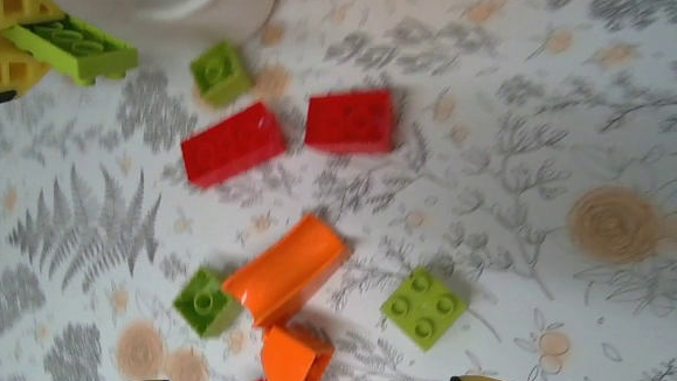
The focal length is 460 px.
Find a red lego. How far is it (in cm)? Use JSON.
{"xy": [244, 140], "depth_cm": 28.5}
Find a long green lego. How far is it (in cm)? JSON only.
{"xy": [75, 47], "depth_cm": 20.0}
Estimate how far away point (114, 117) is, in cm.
36.1
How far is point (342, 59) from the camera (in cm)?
29.6
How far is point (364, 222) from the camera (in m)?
0.270
